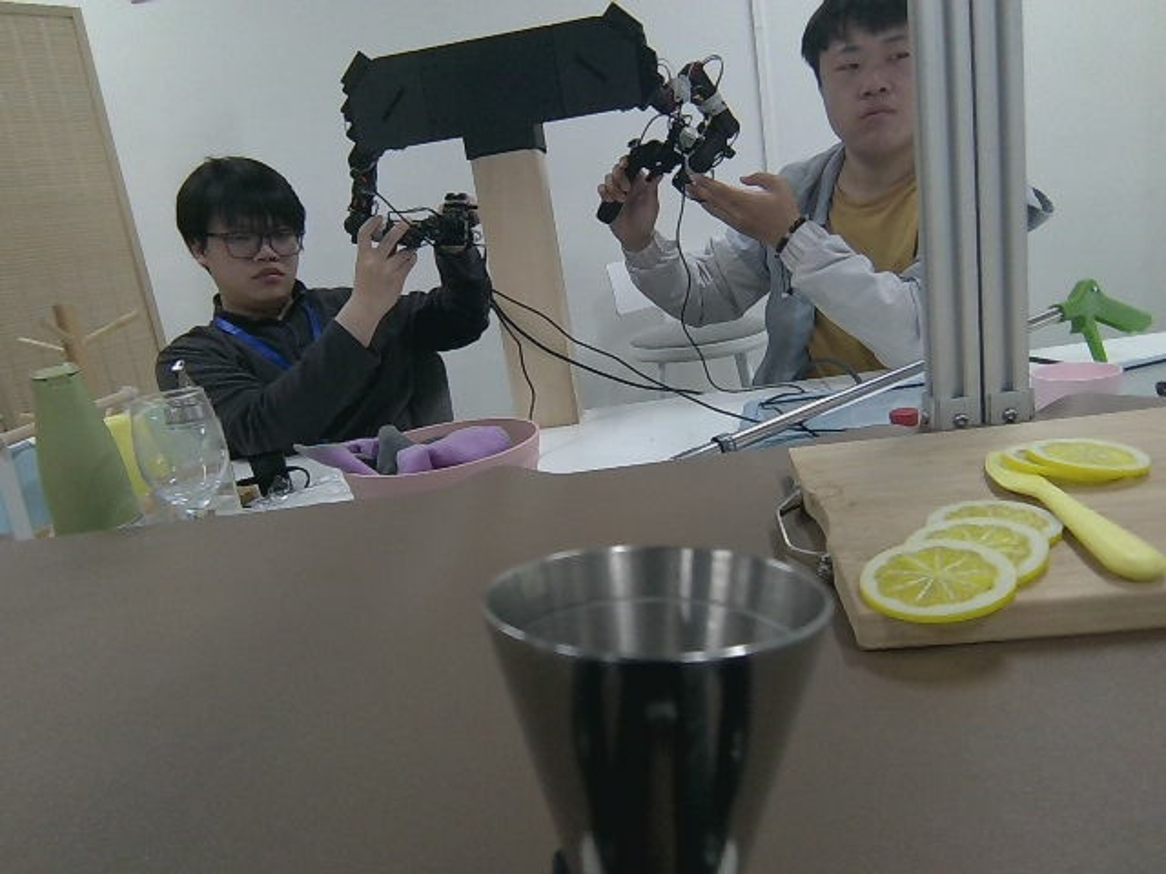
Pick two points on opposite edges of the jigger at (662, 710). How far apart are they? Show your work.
True size ~ 3.9 cm
Edge pixels: (516, 710), (795, 710)
Size in the image = 795 - 516 = 279 px
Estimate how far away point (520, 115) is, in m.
1.152
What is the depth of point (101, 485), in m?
0.759
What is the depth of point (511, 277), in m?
1.207
